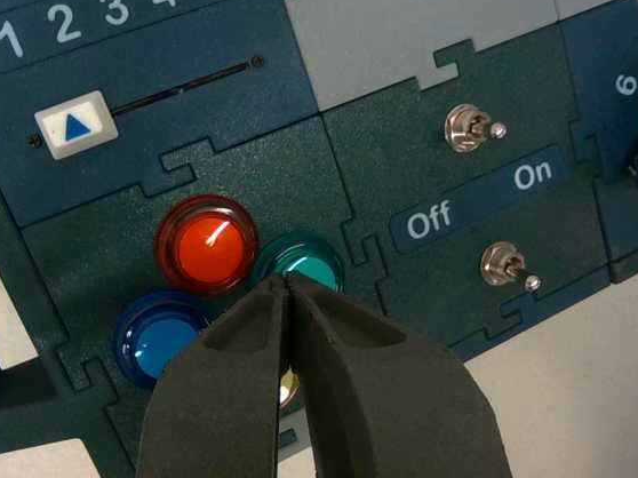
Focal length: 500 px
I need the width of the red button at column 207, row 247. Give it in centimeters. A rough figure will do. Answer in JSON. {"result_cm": 3}
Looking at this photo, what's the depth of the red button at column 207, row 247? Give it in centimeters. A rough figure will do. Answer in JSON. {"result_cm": 15}
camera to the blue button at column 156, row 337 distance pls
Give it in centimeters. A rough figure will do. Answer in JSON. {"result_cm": 15}
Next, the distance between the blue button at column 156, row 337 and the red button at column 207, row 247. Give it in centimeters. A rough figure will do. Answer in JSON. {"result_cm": 3}
